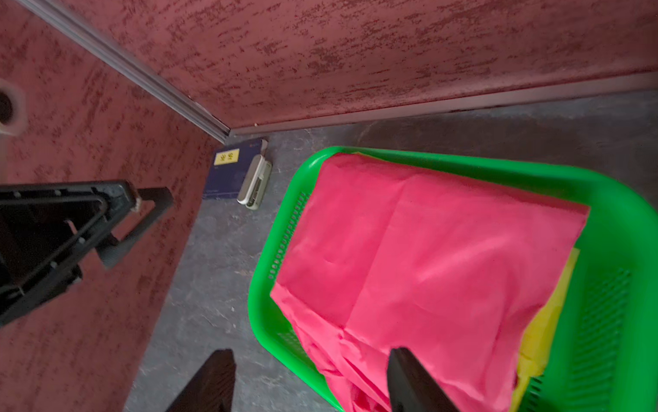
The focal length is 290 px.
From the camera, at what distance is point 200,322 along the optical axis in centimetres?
58.3

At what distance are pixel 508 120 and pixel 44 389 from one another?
3.083 feet

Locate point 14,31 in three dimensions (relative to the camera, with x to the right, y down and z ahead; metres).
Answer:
(-0.571, -0.294, 0.477)

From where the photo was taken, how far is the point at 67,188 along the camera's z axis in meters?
0.14

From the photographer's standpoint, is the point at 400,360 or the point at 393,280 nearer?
the point at 400,360

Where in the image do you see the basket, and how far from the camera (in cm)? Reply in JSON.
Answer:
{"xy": [624, 283], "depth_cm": 23.7}

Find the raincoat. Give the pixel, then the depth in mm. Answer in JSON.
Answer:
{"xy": [425, 269], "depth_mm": 267}

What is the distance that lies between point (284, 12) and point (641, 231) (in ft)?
1.43

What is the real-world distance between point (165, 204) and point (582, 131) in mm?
459

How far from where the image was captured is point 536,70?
401 mm

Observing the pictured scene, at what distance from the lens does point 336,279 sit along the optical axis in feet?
1.02

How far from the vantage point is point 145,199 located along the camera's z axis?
24.3 centimetres

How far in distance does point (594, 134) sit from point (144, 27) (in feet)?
2.30

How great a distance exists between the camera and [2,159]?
18.3 cm

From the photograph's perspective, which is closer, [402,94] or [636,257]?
[636,257]

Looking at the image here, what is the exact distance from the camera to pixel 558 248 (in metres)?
0.22

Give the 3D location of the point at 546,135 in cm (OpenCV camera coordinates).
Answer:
(26.4, -8.0, 37.7)

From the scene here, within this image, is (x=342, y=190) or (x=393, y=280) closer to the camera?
(x=393, y=280)

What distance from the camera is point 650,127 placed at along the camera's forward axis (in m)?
0.33
